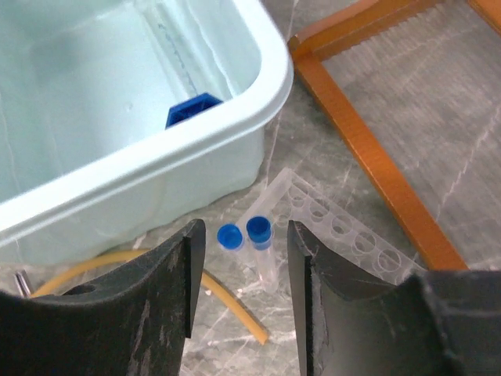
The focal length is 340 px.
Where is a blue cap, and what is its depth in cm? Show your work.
Location: (228, 236)
Edge pixels: (220, 227), (240, 247)
Size in the image = √((240 − 220)² + (247 − 227)²) = 28 px
Real size ≈ 1.5 cm
Distance from the camera = focal length × real size ÷ size in the image = 340 × 1.5 ÷ 28 = 18.2 cm
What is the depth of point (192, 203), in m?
0.255
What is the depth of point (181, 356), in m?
0.097
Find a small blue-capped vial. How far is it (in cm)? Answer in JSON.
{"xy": [258, 226], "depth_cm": 18.1}
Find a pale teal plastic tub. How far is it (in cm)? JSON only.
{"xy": [37, 123], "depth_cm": 30.8}
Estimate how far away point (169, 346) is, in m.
0.086
